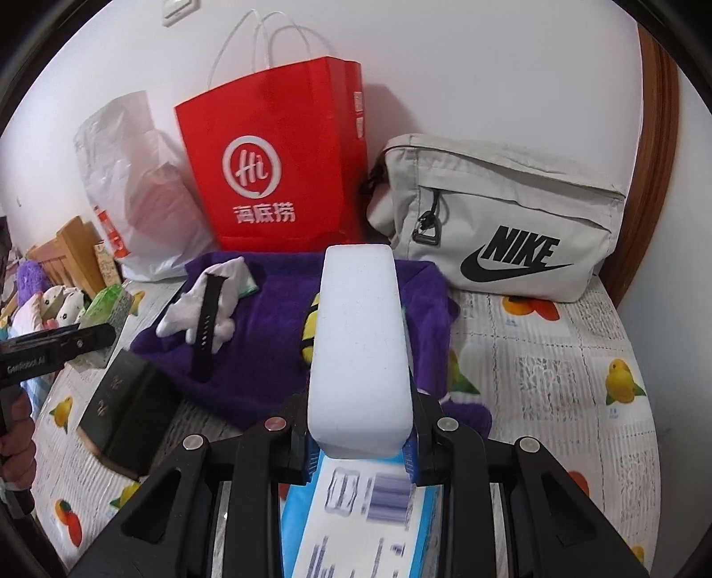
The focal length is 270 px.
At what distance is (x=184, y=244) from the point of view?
1.199 ft

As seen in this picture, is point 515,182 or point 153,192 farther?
point 153,192

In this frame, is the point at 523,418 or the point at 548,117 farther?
the point at 548,117

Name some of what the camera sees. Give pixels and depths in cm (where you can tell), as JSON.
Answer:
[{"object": "white glove", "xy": [196, 307], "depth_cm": 27.7}, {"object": "fruit-print cover", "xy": [556, 378], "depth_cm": 23.0}, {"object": "grey Nike bag", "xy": [503, 218], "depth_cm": 25.8}, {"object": "blue box", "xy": [370, 520], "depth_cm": 11.9}, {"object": "dark box", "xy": [129, 414]}, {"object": "black watch strap", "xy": [205, 329], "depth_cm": 27.0}]

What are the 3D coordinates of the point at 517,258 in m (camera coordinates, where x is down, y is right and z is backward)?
(-0.049, 0.177, -0.273)

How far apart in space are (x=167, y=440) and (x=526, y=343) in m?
0.404

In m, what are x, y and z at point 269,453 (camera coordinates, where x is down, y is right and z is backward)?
(0.042, -0.026, -0.065)

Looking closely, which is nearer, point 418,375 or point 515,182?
point 418,375

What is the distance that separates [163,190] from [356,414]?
43.4 centimetres

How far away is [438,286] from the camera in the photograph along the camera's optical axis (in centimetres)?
28.6

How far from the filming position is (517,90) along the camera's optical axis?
0.832 feet

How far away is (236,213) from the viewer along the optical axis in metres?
0.341

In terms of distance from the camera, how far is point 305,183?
0.292 meters

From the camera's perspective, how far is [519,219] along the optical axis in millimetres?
253

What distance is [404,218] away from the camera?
0.318 m

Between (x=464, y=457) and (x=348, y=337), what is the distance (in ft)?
0.181

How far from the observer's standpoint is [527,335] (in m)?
0.276

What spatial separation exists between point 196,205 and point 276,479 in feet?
1.499
